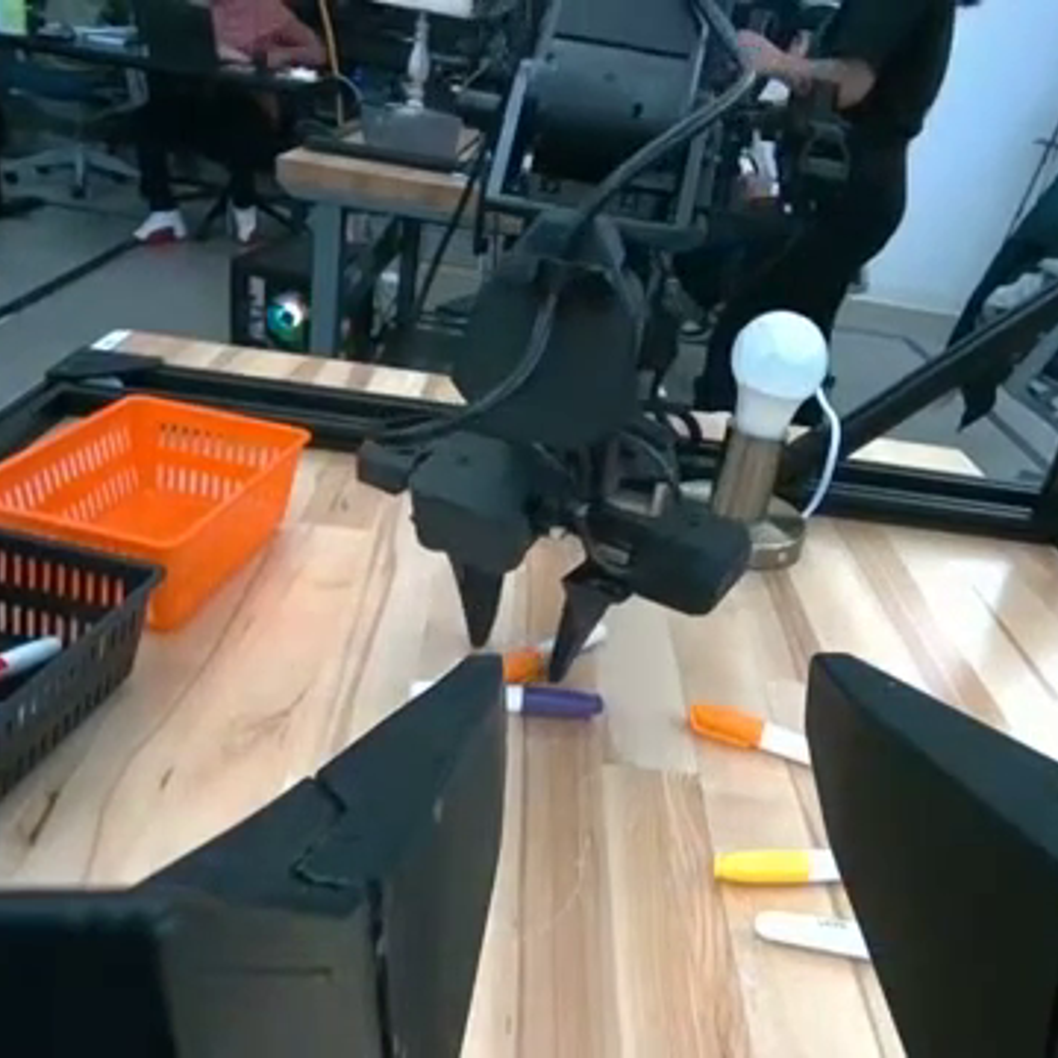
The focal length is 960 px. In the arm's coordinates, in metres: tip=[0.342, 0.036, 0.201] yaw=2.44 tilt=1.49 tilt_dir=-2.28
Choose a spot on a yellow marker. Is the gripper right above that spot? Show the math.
Yellow marker: at (765, 865)
Where the gripper would land: below the picture
Error right in the picture ≈ 0.083 m
Error up in the picture ≈ 0.195 m
Picture right, in the arm's axes = (cos(yaw), sin(yaw)) = (cos(2.44), sin(2.44)) = (-0.764, 0.645)
Picture up, in the arm's axes = (-sin(yaw), cos(yaw)) = (-0.645, -0.764)
Move = error right × picture right + error up × picture up = 0.083 × (-0.764, 0.645) + 0.195 × (-0.645, -0.764) = (-0.189, -0.095) m
Target = tip + move = (0.342, 0.036) + (-0.189, -0.095) = (0.153, -0.059) m
Length of the move = √((-0.189)² + (-0.095)²) = 0.212 m
Lined up (within 0.02 m)? 0.212 ≥ 0.02, so no
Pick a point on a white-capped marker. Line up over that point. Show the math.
White-capped marker: at (803, 930)
Where the gripper would land: below the picture
Error right in the picture ≈ 0.094 m
Error up in the picture ≈ 0.168 m
Picture right, in the arm's axes = (cos(yaw), sin(yaw)) = (cos(2.44), sin(2.44)) = (-0.764, 0.645)
Picture up, in the arm's axes = (-sin(yaw), cos(yaw)) = (-0.645, -0.764)
Move = error right × picture right + error up × picture up = 0.094 × (-0.764, 0.645) + 0.168 × (-0.645, -0.764) = (-0.180, -0.068) m
Target = tip + move = (0.342, 0.036) + (-0.180, -0.068) = (0.162, -0.032) m
Length of the move = √((-0.180)² + (-0.068)²) = 0.192 m
Lined up before moving (within 0.02 m)? 0.192 ≥ 0.02, so no
